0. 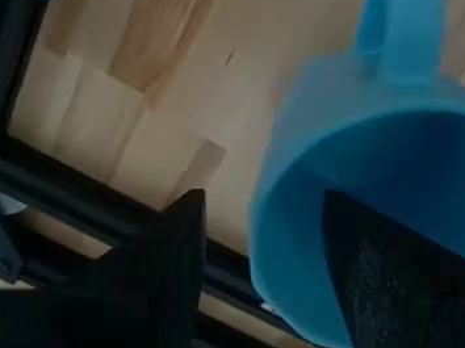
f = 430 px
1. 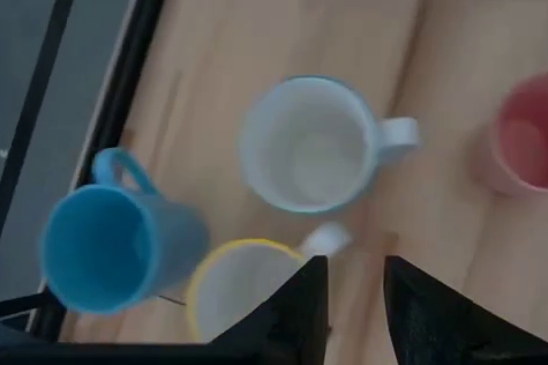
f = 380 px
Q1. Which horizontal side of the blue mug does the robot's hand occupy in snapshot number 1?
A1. Right

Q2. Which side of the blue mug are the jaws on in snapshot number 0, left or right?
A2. Left

